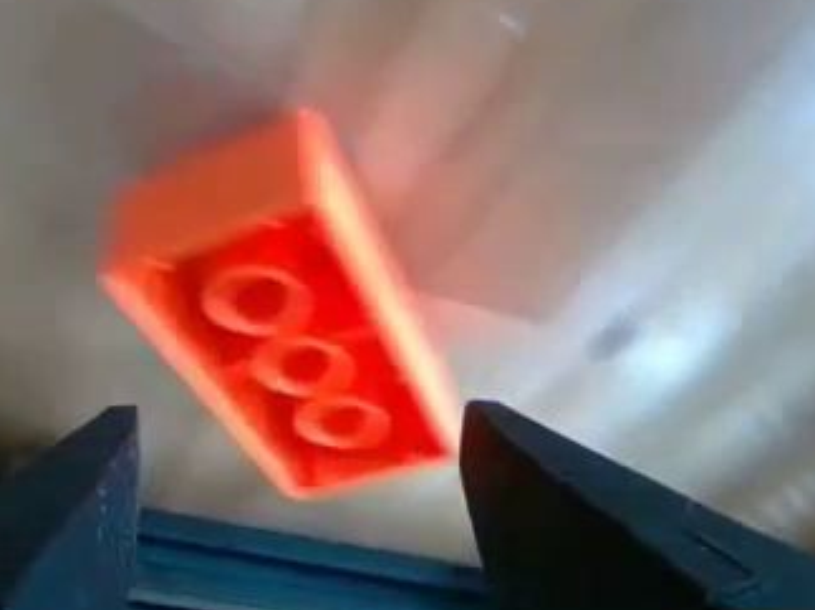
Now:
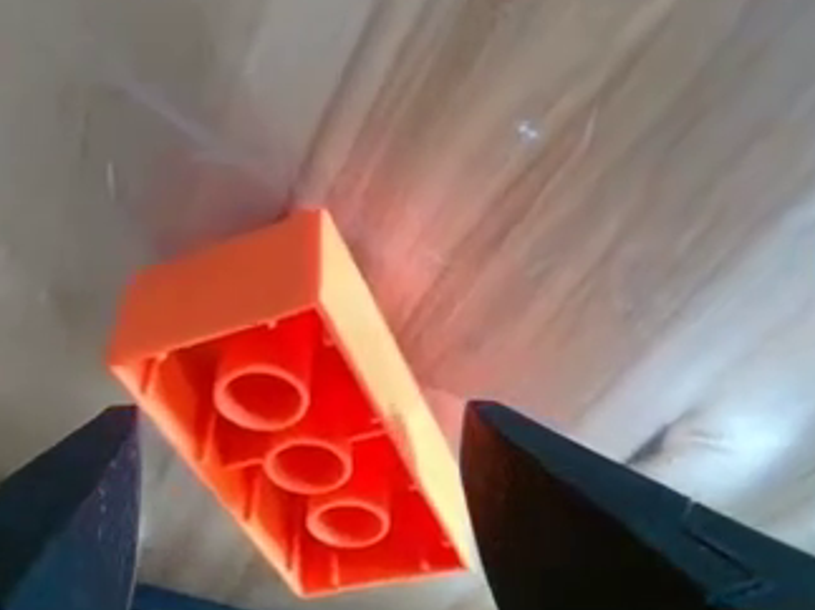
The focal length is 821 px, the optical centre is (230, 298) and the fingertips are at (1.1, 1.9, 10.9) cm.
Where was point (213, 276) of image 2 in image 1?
[204, 181]
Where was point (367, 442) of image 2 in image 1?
[358, 339]
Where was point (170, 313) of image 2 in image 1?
[158, 223]
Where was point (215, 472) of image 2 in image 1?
[208, 381]
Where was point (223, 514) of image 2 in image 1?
[216, 424]
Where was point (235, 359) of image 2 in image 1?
[227, 262]
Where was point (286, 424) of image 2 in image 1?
[278, 326]
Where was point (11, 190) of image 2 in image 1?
out of view
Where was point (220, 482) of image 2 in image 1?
[213, 391]
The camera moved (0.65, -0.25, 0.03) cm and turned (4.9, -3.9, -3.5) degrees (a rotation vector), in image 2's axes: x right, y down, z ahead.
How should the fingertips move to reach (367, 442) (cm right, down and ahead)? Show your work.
Same point in image 1: (358, 339)
Lens distortion: small
Without the rotation = (358, 339) rotated by (-4.9, 3.9, 3.5) degrees = (412, 421)
Parallax in x = 412 - 367 = 45 px
Pixels from centre = 412 - 230 = 182 px
Depth = (focal length * move right - pixels from centre * move ahead) / parallax = (821 * 0.65 - 182 * 0.03) / 45 = (533.65 - 5.46) / 45 = 528.19 / 45 = 11.7 cm
Right of the camera = (x - centre x) * depth / focal length = (367 - 230) * 11.7 / 821 = 2.0 cm
Down from the camera = (y - centre y) * depth / focal length = (442 - 298) * 11.7 / 821 = 2.1 cm
From the fingertips = (right, down, depth) - fingertips = (2.0, 2.1, 11.7) - (1.1, 1.9, 10.9) = (0.9, 0.2, 0.8) cm
Would closing now pinch that exact spot? maybe
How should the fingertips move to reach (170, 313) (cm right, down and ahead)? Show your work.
Same point in image 1: (158, 223)
Lens distortion: small
Without the rotation = (158, 223) rotated by (-4.9, 3.9, 3.5) degrees = (217, 291)
Parallax in x = 217 - 170 = 47 px
Pixels from centre = 217 - 230 = -13 px
Depth = (focal length * move right - pixels from centre * move ahead) / parallax = (821 * 0.65 - (-13) * 0.03) / 47 = (533.65 - (-0.39)) / 47 = 534.04 / 47 = 11.4 cm
Right of the camera = (x - centre x) * depth / focal length = (170 - 230) * 11.4 / 821 = -0.8 cm
Down from the camera = (y - centre y) * depth / focal length = (313 - 298) * 11.4 / 821 = 0.2 cm
From the fingertips = (right, down, depth) - fingertips = (-0.8, 0.2, 11.4) - (1.1, 1.9, 10.9) = (-1.9, -1.7, 0.5) cm
Would closing now pinch that exact spot? maybe
